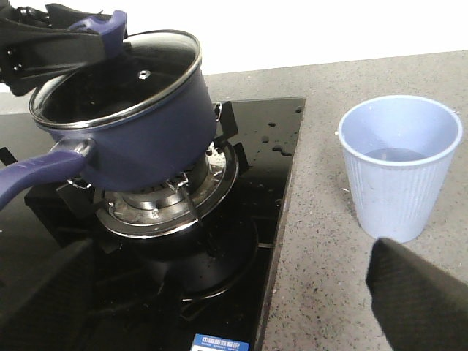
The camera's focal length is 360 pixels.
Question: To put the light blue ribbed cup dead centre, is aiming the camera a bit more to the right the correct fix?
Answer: yes

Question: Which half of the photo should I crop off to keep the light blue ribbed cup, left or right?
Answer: left

